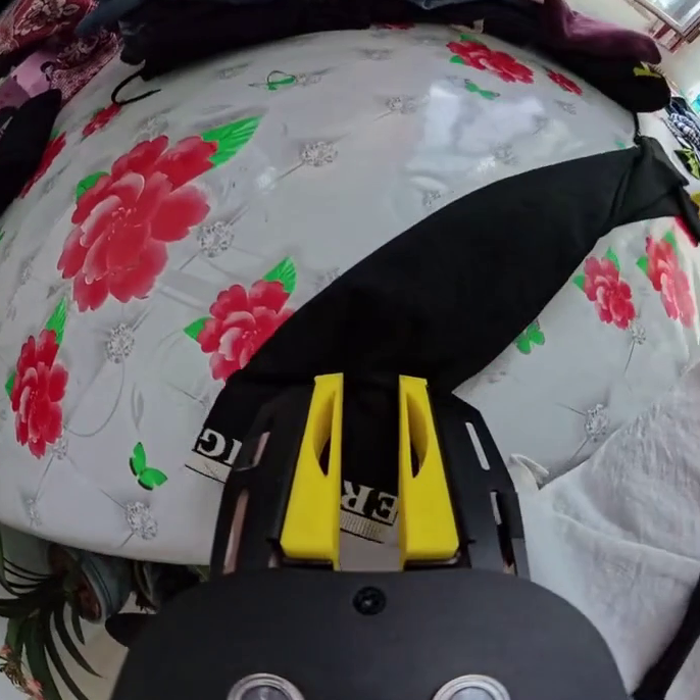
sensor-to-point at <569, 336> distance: 26.8 cm
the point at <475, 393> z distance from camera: 25.2 cm
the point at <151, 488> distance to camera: 23.3 cm
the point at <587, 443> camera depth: 23.8 cm
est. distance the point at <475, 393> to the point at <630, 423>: 23.7 cm
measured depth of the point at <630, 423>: 24.1 cm
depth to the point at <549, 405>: 24.9 cm
